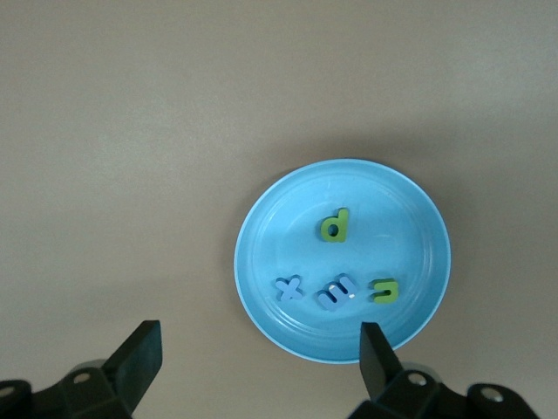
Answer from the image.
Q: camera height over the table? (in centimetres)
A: about 32.3 cm
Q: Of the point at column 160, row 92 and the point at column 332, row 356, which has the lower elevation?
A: the point at column 160, row 92
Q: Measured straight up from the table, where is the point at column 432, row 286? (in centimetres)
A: about 2.0 cm
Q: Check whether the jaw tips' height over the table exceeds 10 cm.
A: yes
